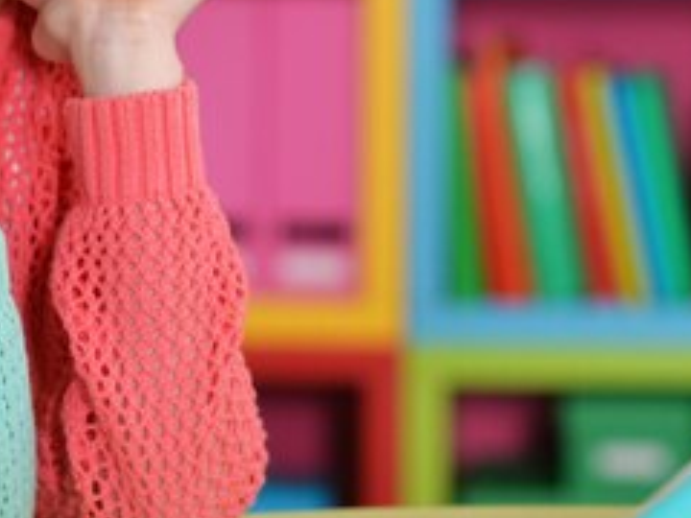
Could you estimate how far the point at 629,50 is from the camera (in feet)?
11.3

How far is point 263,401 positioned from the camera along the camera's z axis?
353 cm

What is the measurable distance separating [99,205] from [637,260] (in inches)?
70.5

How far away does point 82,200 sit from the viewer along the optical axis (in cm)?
145

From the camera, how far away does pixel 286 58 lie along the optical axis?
3.06 metres

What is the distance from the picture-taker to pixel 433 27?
122 inches

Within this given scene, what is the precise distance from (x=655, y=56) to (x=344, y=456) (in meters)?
0.63

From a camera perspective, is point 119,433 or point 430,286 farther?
point 430,286

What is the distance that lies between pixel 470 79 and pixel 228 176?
0.30 meters

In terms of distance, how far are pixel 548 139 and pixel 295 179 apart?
295mm

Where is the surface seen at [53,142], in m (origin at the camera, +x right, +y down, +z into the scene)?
(-0.16, -0.06, 1.53)

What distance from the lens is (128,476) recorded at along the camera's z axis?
4.55ft

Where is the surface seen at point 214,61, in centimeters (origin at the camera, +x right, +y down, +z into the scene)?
(-15, -22, 306)

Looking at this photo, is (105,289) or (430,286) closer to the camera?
(105,289)

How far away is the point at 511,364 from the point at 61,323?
1.67m

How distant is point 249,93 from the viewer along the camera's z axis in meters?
3.06

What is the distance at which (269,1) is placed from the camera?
10.0ft

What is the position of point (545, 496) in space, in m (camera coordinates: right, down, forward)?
(0.23, 0.28, 3.24)

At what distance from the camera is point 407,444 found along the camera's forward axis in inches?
122

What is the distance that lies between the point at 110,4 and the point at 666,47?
2.04 metres
